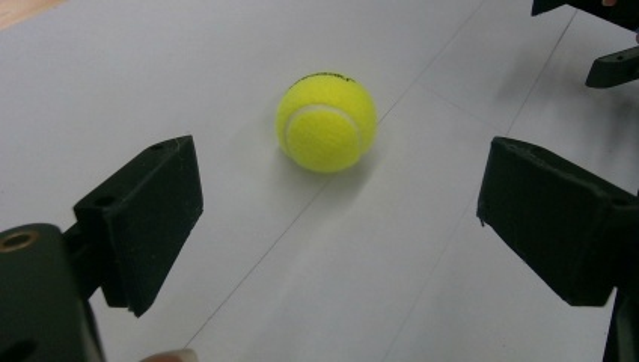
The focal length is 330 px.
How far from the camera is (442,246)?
0.734 feet

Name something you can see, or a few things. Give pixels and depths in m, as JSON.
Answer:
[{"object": "ball", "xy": [326, 121], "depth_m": 0.192}]

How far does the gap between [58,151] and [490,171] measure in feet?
0.860

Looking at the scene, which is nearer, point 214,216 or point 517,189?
point 517,189

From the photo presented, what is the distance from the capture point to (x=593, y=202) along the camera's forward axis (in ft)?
0.207

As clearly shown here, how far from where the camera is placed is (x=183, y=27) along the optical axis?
11.72 inches

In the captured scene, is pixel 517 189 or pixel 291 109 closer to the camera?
pixel 517 189

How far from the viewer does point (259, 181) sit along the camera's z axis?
0.231 m

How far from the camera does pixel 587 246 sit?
0.211ft

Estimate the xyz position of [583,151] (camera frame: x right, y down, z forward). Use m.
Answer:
(0.232, -0.026, 0.284)

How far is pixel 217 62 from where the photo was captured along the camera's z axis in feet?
0.923

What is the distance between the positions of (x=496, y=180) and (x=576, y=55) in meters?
0.380

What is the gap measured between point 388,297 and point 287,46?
0.234 m

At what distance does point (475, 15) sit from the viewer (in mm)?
371

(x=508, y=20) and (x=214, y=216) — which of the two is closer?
(x=214, y=216)

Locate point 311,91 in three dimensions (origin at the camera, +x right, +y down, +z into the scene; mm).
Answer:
(-5, -54, 195)

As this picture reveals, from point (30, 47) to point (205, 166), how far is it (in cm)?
18.6

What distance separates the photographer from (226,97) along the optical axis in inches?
10.40
